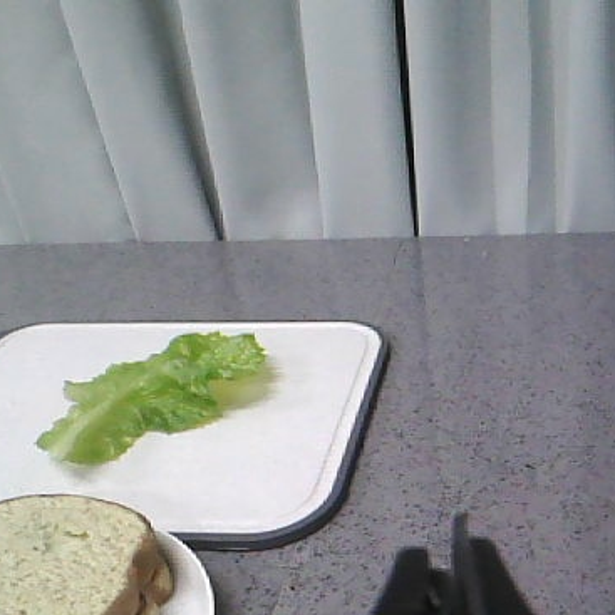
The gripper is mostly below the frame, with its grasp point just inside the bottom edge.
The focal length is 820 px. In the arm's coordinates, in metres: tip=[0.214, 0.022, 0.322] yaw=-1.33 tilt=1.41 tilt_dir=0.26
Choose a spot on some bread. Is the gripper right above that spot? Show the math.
Bread: pixel (29, 612)
Going straight down, the gripper lands: below the picture
Error right in the picture: about -0.182 m
Error up in the picture: about 0.159 m
Picture right, in the arm's axes = (cos(yaw), sin(yaw)) = (cos(-1.33), sin(-1.33)) = (0.238, -0.971)
Picture up, in the arm's axes = (-sin(yaw), cos(yaw)) = (0.971, 0.238)
Move = error right * picture right + error up * picture up = -0.182 * (0.238, -0.971) + 0.159 * (0.971, 0.238) = (0.111, 0.215) m
Target = tip + move = (0.214, 0.022) + (0.111, 0.215) = (0.325, 0.237) m
Distance to move = sqrt(0.111^2 + 0.215^2) = 0.242 m
Lined up (within 0.02 m)? 0.242 >= 0.02, so no
